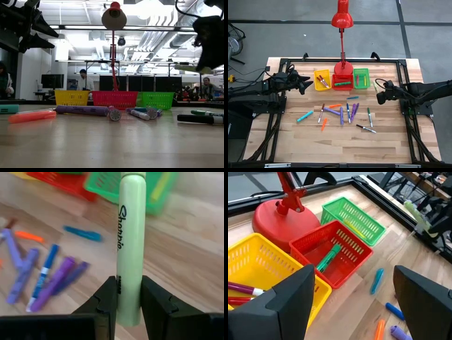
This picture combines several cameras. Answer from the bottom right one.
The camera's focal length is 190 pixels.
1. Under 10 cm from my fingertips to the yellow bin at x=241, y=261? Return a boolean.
False
